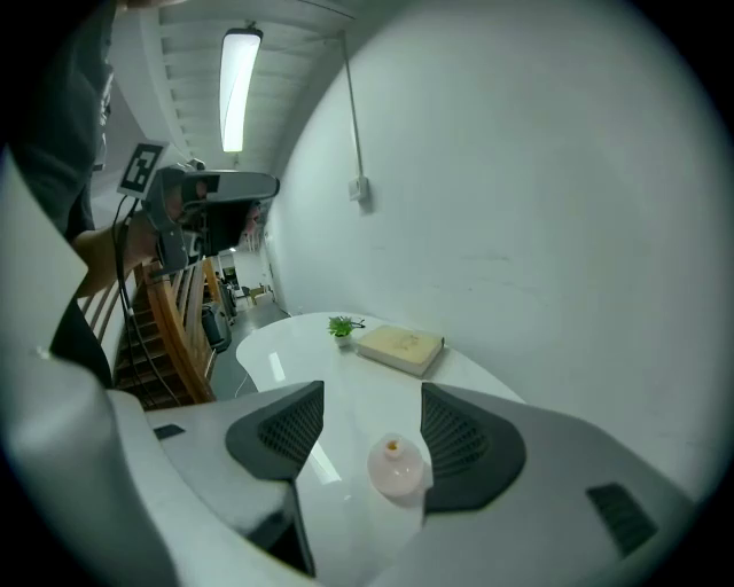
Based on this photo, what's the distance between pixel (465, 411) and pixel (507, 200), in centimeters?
about 44.7 cm

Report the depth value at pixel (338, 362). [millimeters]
about 489 mm

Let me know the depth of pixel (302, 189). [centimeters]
about 123.8 cm

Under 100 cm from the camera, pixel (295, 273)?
no

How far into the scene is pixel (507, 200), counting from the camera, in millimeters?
about 300 mm

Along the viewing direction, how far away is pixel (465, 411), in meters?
about 0.065 m

